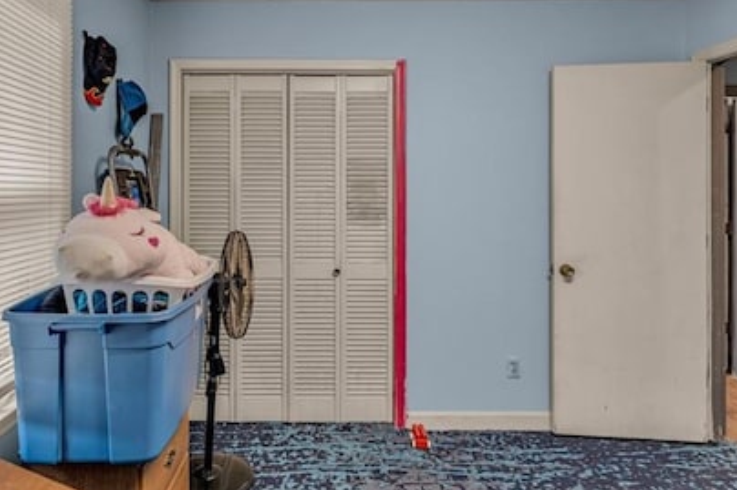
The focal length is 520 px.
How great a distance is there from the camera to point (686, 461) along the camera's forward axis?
3.01m

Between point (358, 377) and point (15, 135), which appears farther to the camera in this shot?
point (358, 377)

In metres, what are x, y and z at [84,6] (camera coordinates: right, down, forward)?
(-1.19, -1.00, 2.00)

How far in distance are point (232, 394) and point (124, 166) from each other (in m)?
1.52

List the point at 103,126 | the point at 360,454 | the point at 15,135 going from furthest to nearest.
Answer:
1. the point at 360,454
2. the point at 103,126
3. the point at 15,135

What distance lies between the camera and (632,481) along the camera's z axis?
2758mm

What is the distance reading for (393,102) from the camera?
313 centimetres

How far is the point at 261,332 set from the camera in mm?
3152

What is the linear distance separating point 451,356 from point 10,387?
2360mm

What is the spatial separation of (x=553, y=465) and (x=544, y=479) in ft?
0.60

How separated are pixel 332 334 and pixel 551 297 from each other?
1.31 metres

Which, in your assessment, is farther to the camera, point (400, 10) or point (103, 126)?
point (400, 10)

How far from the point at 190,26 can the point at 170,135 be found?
0.67 meters

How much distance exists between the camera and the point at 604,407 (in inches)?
127

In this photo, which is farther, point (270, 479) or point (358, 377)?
point (358, 377)

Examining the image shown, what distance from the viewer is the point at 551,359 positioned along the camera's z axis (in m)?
3.27

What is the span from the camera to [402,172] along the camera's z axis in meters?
3.15

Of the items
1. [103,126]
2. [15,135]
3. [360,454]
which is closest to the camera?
[15,135]

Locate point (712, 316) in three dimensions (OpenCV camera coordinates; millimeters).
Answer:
(1906, 386, 3244)

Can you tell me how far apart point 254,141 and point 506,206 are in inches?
61.5

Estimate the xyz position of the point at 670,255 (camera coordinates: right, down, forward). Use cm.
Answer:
(167, 5, 318)

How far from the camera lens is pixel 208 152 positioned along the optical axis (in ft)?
9.98

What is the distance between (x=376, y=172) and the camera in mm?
3160
